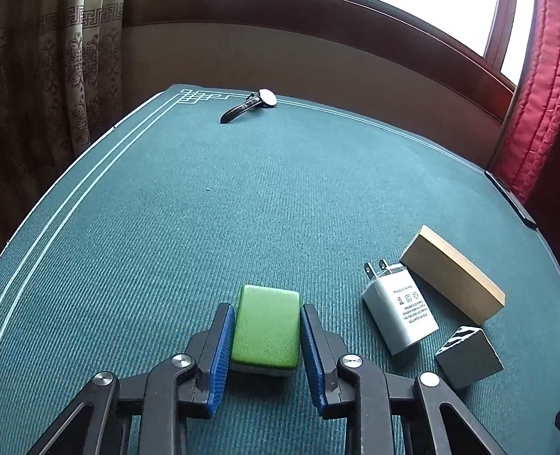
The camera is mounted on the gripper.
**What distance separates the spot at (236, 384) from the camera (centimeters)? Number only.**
10.3

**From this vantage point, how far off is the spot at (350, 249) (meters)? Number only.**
0.179

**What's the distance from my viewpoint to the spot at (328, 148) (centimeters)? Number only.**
28.9

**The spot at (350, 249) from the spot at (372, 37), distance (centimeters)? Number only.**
55.3

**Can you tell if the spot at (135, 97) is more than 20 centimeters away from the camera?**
Yes.

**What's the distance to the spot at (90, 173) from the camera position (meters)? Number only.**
0.186

